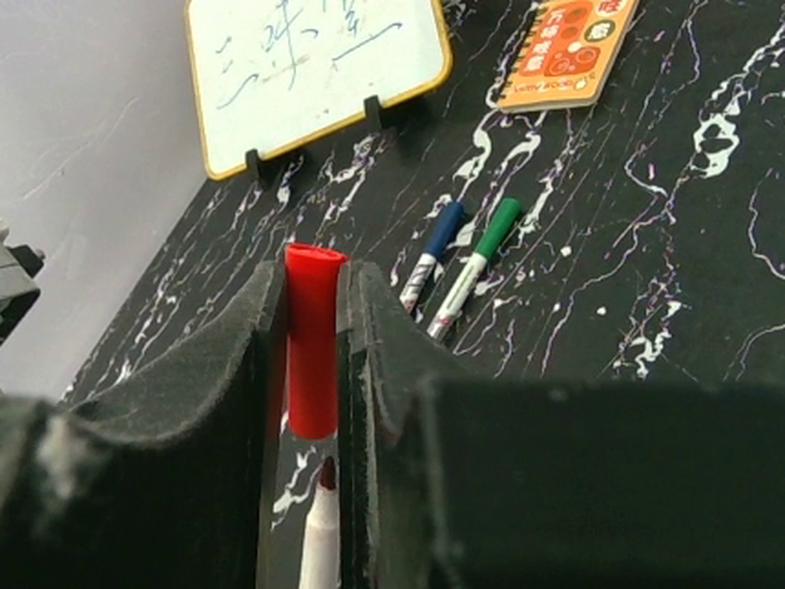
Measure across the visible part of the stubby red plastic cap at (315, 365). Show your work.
Actual span ≈ 4.0 cm
Edge pixels: (315, 247), (315, 438)
Apparent span = 438 − 247 = 191 px
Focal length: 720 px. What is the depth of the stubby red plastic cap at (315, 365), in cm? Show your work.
Distance = focal length × actual span ÷ apparent span = 720 × 4.0 ÷ 191 = 15.1 cm
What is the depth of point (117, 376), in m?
0.669
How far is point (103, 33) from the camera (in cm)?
76.7
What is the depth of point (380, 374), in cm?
8.3
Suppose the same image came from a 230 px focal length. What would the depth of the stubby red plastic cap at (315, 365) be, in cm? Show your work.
Distance = focal length × actual span ÷ apparent span = 230 × 4.0 ÷ 191 = 4.8 cm
